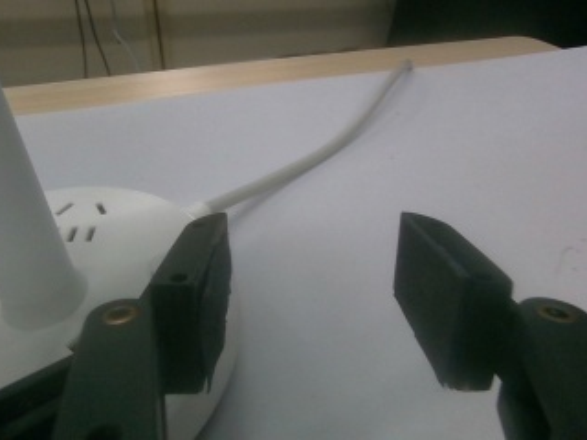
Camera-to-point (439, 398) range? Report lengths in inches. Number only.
5.4
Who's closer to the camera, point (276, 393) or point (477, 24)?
point (276, 393)
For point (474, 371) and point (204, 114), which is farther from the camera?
point (204, 114)
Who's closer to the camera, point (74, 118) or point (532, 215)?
point (532, 215)
